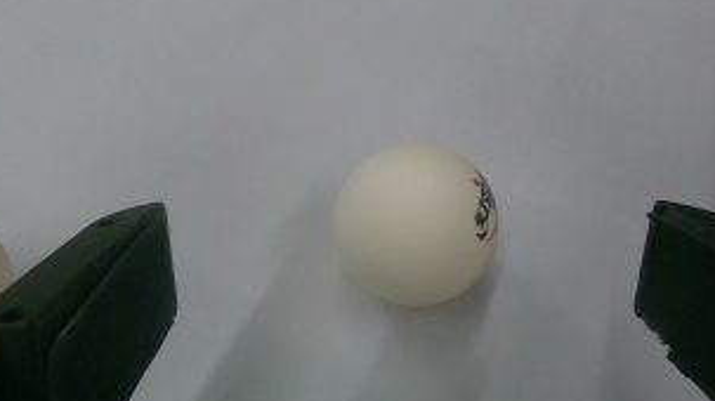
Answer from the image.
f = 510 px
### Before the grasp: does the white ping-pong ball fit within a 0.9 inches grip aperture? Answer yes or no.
no

